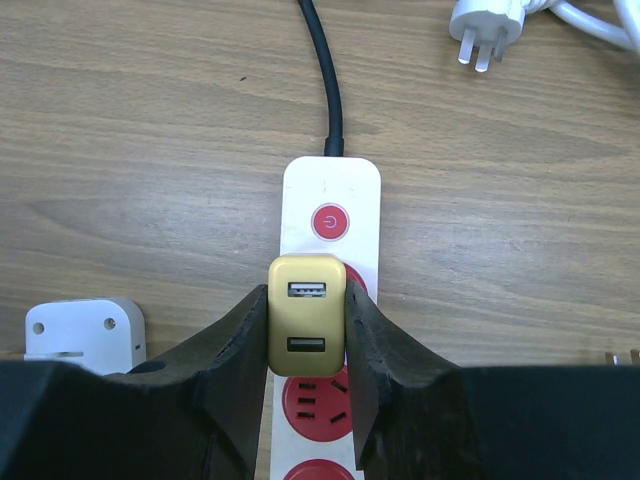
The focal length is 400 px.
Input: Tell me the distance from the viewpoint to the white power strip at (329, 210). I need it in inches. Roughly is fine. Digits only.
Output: 7
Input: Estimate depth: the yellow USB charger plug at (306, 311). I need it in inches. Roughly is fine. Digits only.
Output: 5
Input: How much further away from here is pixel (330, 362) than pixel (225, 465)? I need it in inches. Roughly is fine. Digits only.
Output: 2
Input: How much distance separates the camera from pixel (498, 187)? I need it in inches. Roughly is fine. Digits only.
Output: 8
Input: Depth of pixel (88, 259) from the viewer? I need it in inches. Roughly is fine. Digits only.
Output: 8
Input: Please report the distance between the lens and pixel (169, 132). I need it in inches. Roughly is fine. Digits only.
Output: 8
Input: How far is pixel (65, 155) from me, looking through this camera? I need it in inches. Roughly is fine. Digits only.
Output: 9
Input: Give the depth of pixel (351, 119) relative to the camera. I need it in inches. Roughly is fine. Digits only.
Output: 8
